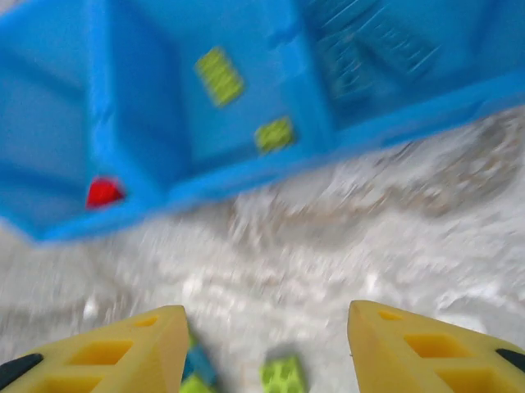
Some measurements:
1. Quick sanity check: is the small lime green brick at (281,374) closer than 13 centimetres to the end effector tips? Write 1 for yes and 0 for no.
0
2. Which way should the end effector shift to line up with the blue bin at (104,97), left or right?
Left, no doubt.
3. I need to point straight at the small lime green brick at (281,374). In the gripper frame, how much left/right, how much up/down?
Shift 0.014 metres right and 0.167 metres down.
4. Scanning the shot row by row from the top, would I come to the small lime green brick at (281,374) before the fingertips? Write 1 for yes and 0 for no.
0.
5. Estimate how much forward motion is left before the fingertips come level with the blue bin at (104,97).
0.194 metres more.
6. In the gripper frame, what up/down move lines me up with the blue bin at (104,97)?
The gripper should go 0.035 metres up.
